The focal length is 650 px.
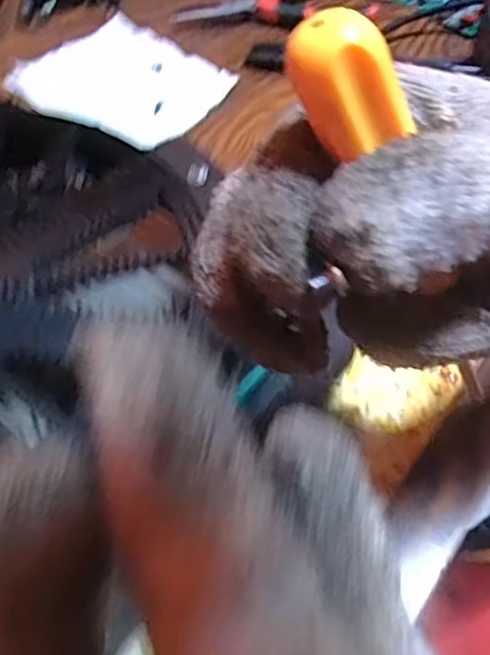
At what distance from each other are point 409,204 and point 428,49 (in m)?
0.427

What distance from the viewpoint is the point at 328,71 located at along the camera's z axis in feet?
0.402

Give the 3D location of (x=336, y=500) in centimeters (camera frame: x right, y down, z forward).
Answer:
(1.7, 3.1, 12.0)

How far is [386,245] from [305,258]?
0.054ft

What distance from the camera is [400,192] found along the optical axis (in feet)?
0.427

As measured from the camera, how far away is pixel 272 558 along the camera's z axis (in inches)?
3.85

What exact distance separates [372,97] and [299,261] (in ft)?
0.120

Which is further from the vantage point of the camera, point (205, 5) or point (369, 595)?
point (205, 5)

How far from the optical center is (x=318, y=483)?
120 millimetres

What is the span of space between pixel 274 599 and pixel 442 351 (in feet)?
0.306

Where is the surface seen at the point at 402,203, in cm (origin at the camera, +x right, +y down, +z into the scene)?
(3.3, -2.6, 13.0)

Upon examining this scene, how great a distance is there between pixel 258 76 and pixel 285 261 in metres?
0.369

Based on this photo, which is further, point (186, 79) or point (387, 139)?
point (186, 79)

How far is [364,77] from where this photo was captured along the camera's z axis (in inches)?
4.92

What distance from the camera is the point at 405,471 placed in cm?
28.3

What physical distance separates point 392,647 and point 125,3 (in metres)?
0.499

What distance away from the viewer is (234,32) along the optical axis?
478 millimetres

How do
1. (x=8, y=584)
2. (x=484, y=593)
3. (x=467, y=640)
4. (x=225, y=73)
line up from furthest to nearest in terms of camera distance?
(x=225, y=73) → (x=484, y=593) → (x=467, y=640) → (x=8, y=584)

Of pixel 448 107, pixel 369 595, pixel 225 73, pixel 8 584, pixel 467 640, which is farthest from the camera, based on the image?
pixel 225 73

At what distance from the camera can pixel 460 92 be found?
0.160 meters

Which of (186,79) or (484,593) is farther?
(186,79)

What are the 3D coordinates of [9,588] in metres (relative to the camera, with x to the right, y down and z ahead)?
(-0.030, 0.034, 0.091)

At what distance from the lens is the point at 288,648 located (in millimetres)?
93
